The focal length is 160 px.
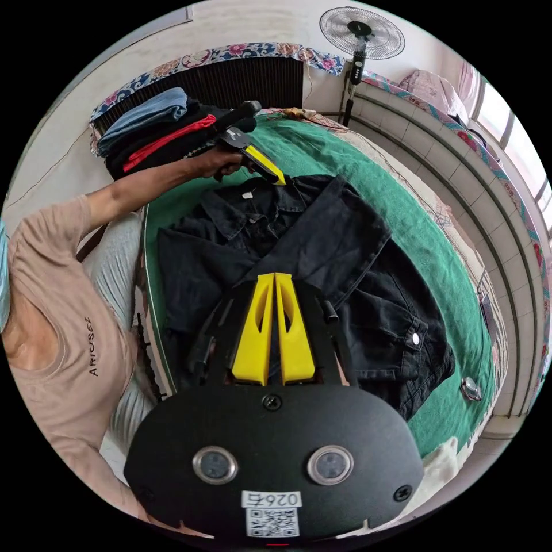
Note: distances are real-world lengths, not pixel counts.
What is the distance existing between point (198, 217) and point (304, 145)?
0.528m

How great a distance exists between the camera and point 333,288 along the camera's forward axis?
300mm

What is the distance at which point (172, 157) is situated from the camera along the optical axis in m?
0.444

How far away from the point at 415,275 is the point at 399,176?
1.601 ft

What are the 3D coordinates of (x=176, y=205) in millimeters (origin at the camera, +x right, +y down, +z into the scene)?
(-308, -226, 411)

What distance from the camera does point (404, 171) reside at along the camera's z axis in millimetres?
484

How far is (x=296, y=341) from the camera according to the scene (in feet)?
0.235

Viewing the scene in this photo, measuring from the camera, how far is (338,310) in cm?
27.9

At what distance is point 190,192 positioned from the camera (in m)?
0.430

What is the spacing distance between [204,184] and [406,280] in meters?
0.620

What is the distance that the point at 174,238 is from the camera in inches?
13.42

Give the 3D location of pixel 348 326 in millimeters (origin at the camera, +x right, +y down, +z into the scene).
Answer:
(132, 86, 272)

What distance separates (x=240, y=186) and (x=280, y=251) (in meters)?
0.241

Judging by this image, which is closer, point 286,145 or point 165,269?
point 165,269

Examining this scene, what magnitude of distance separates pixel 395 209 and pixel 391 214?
0.104 ft

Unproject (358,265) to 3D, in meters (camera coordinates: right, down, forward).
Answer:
(0.170, -0.028, 0.311)

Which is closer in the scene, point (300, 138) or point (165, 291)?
point (165, 291)

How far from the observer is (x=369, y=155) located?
513 mm

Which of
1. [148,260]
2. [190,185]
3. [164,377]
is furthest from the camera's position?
[190,185]

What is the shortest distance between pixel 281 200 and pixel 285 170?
0.558ft

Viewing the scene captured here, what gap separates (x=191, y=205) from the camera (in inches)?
15.97

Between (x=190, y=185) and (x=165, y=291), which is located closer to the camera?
(x=165, y=291)

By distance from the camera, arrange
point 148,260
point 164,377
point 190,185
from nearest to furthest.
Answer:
point 164,377 < point 148,260 < point 190,185
